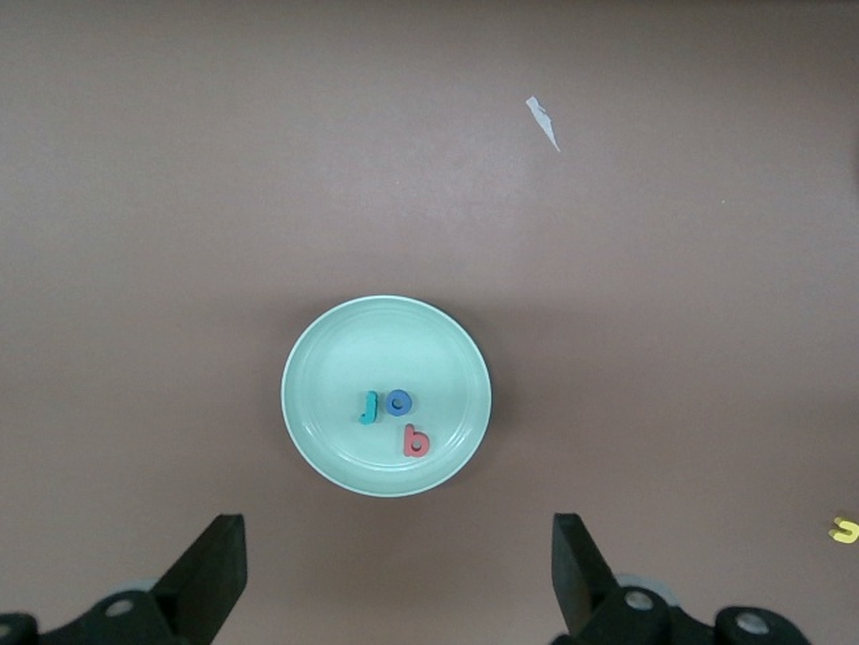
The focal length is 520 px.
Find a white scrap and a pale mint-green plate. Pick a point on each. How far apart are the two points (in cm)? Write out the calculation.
White scrap: pixel (541, 117), depth ≈ 47.1 cm
Pale mint-green plate: pixel (377, 343), depth ≈ 50.5 cm
Difference across the image ≈ 25.6 cm
Depth difference = 50.5 − 47.1 = 3.4 cm
Total distance = √(difference across the image² + depth difference²) = √(25.6² + 3.4²) = 25.8 cm
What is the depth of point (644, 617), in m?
0.099
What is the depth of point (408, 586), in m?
0.553
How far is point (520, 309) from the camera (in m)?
0.501
